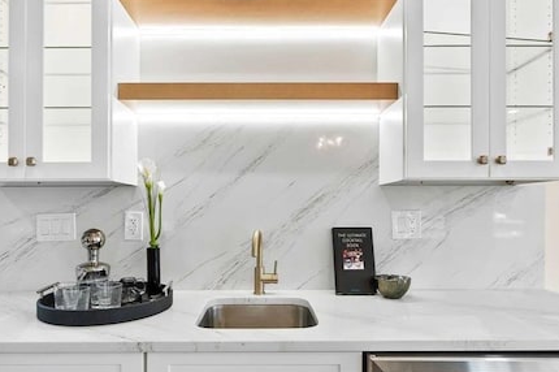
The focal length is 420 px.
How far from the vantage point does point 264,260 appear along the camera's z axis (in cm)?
197

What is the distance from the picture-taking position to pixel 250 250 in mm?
1968

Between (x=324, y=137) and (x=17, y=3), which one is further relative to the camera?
(x=324, y=137)

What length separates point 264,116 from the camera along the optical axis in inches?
78.7

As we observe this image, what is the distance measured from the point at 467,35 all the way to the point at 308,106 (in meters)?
0.67

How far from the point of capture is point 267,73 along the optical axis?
2.03 metres

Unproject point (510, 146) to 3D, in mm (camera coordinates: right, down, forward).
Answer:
(904, -152, 1709)

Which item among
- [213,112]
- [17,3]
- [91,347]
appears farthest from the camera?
[213,112]

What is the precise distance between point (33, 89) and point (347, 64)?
134 cm

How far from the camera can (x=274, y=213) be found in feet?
6.53

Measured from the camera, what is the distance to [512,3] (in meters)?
1.74

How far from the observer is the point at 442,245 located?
200cm

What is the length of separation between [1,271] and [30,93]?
2.84ft

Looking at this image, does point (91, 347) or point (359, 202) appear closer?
point (91, 347)

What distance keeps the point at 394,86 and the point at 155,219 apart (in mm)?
1186

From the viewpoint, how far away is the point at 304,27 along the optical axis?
2.03m

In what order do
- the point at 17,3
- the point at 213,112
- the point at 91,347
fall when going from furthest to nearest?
the point at 213,112
the point at 17,3
the point at 91,347

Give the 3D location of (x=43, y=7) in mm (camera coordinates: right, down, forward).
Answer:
(-898, -676, 1637)

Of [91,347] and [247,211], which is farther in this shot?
[247,211]

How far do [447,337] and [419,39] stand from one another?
110cm

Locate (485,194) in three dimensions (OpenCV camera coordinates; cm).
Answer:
(96, 4, 202)

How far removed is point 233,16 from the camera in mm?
1891

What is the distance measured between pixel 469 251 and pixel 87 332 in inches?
65.5
